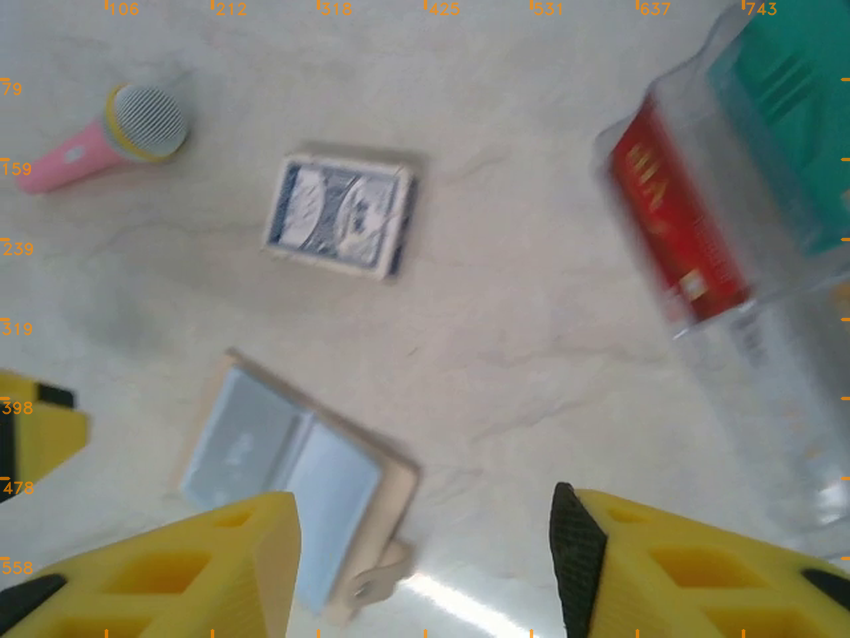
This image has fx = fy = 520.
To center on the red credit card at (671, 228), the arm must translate right.
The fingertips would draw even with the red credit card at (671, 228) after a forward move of 6 inches.
